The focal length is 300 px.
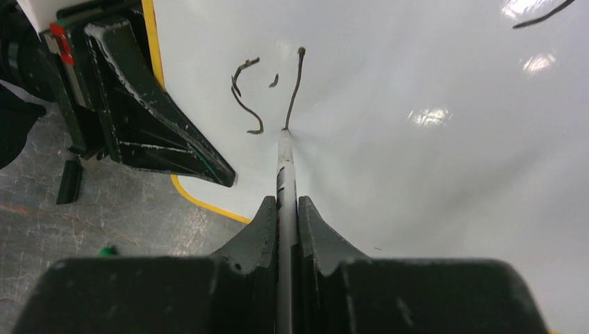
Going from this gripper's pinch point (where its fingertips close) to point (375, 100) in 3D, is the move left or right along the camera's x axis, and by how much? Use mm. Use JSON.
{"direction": "right", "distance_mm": 43}

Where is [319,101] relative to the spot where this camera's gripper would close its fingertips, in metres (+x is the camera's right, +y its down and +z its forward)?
(0.015, -0.053, 0.012)

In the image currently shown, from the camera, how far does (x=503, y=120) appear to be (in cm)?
13.9

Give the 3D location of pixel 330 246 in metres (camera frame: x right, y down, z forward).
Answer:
(0.011, 0.022, 0.084)

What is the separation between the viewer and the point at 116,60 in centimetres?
15.7

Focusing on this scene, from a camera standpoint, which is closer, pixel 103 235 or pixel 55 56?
pixel 55 56

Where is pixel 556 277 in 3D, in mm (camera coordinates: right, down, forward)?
(170, 71, 192)

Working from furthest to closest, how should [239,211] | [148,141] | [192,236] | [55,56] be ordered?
1. [192,236]
2. [239,211]
3. [148,141]
4. [55,56]

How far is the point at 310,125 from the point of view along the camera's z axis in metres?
0.173

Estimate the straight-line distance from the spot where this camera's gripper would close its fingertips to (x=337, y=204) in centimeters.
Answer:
6.8

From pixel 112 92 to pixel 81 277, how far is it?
17.4cm

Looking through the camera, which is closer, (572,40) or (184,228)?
(572,40)

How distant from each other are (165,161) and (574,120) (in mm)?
229

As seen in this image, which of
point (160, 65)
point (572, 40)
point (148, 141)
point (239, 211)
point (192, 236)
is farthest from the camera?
point (192, 236)

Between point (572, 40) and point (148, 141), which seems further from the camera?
point (148, 141)

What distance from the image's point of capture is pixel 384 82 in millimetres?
144

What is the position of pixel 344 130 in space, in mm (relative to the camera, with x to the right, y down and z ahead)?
(29, -21, 168)

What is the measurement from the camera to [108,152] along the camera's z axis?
0.208 metres

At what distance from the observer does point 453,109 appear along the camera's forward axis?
14.2 centimetres

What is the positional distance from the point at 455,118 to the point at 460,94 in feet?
0.041

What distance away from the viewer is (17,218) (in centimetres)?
28.4

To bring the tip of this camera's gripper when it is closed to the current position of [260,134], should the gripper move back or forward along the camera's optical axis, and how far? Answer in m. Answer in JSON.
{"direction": "forward", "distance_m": 0.039}

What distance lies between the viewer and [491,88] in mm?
132

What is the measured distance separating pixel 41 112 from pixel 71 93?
0.088 meters

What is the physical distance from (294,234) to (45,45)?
0.156m

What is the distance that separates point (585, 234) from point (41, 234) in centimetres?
41.9

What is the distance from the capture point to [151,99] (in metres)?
0.178
